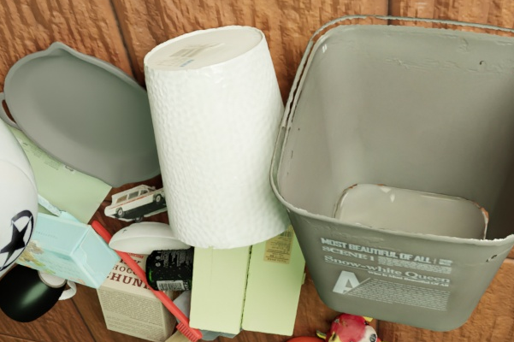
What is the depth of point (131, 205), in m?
0.916
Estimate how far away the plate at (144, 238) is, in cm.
99.5
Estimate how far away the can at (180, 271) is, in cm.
99.2
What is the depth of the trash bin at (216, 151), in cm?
70.0
